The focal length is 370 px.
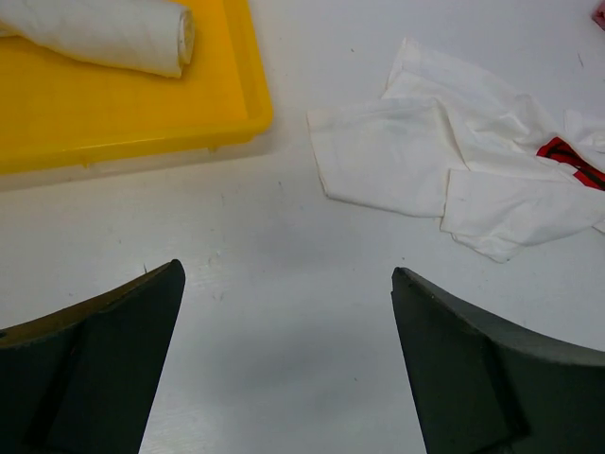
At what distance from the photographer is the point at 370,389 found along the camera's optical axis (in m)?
0.389

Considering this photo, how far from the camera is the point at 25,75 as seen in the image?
1.237 feet

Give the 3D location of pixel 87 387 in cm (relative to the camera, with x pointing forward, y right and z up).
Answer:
(8.4, -4.9, -3.6)

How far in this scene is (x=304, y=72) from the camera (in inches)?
17.64

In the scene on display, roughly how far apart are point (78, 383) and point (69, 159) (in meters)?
0.333

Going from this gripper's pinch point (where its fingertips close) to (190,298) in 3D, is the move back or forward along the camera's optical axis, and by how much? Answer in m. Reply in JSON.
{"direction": "forward", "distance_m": 0.222}

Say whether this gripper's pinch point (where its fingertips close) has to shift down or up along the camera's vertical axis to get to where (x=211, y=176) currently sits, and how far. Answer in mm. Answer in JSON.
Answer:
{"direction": "up", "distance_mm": 75}

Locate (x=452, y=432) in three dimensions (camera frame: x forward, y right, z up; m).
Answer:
(0.090, 0.037, -0.050)

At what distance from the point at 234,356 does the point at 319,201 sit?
18.7 centimetres

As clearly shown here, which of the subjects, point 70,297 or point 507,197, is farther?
point 507,197

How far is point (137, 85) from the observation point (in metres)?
0.398

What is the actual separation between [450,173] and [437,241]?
0.088 m

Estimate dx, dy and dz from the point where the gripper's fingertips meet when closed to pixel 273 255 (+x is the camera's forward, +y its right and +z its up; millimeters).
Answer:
(247, -23, -11)

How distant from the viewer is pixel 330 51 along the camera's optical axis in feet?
1.514

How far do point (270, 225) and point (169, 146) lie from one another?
0.130m

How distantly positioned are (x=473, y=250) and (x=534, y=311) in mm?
107

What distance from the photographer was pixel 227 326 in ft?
1.223

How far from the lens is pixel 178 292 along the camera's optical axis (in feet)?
0.473

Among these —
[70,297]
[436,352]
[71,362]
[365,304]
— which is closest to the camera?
[71,362]

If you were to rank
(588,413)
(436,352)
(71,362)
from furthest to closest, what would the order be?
(436,352), (71,362), (588,413)

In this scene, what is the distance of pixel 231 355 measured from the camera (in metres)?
0.368

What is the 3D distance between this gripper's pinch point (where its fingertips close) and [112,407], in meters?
0.075

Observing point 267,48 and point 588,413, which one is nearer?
point 588,413

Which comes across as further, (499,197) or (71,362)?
(499,197)

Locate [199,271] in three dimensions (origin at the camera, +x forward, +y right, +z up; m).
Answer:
(0.378, -0.103, -0.043)

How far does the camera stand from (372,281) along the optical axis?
41.2 cm

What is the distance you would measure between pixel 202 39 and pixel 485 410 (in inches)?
18.03
